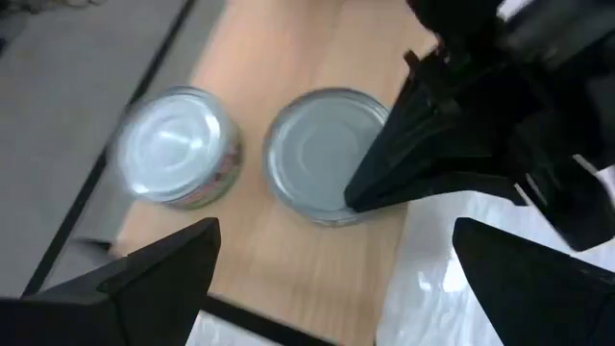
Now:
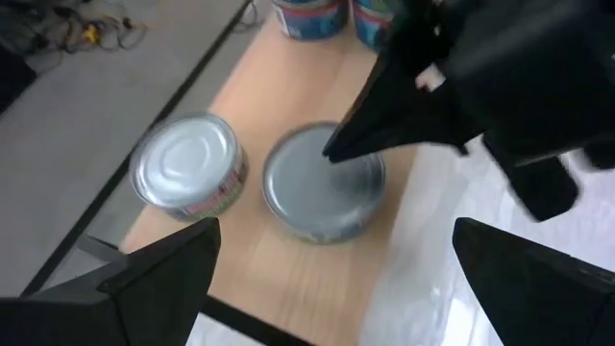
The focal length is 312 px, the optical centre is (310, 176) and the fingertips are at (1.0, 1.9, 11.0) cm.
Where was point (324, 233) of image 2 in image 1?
[336, 217]
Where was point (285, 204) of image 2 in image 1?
[291, 184]
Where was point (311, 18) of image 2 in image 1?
out of view
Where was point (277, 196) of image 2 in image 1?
[280, 175]
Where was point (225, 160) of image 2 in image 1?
[217, 142]
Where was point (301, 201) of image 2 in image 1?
[308, 184]
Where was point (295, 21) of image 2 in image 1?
out of view
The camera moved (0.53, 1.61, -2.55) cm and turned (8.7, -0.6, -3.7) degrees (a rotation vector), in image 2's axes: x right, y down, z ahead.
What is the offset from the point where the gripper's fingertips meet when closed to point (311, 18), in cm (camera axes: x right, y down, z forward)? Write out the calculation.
Match in image 1: out of view, so can't triangulate
Depth by eye ≈ 29.3 cm
Right of the camera = (x − centre x) × depth / focal length = (311 − 310) × 29.3 / 312 = 0.1 cm
Down from the camera = (y − centre y) × depth / focal length = (18 − 176) × 29.3 / 312 = -14.8 cm
Offset = (right, down, depth) − fingertips = (0.1, -14.8, 29.3) − (1.0, 1.9, 11.0) = (-0.9, -16.7, 18.3) cm
If I closed now, would that point be between the fingertips? no
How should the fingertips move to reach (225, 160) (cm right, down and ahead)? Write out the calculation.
Match in image 1: (217, 142)
Lens distortion: small
Corrected for the turn = (217, 142) rotated by (-8.7, 0.6, 3.7) degrees = (222, 184)
Shift in y = 184 − 160 = 24 px
Pixels from centre = 184 − 176 = 8 px
Depth = (focal length × move down − pixels from centre × move ahead) / shift = (312 × 1.61 − 8 × (-2.55)) / 24 = (502.32 − (-20.4)) / 24 = 522.72 / 24 = 21.8 cm
Right of the camera = (x − centre x) × depth / focal length = (225 − 310) × 21.8 / 312 = -5.9 cm
Down from the camera = (y − centre y) × depth / focal length = (160 − 176) × 21.8 / 312 = -1.1 cm
Offset = (right, down, depth) − fingertips = (-5.9, -1.1, 21.8) − (1.0, 1.9, 11.0) = (-6.9, -3.0, 10.8) cm
If I closed now, would that point be between the fingertips? no
